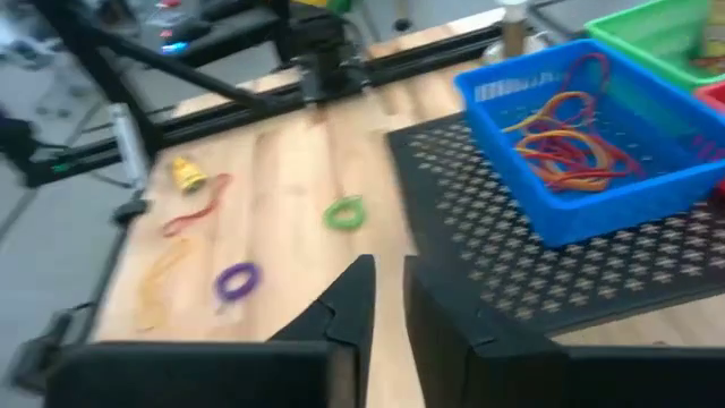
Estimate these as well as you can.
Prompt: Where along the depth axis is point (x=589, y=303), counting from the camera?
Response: ~20.3 cm.

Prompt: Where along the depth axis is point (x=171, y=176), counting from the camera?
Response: ~63.1 cm.

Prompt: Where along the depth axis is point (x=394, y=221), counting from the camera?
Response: ~45.4 cm.

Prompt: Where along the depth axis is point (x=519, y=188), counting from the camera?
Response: ~23.3 cm.

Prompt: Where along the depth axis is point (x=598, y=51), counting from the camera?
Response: ~27.1 cm.

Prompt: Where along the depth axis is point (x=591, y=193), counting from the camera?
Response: ~24.9 cm.

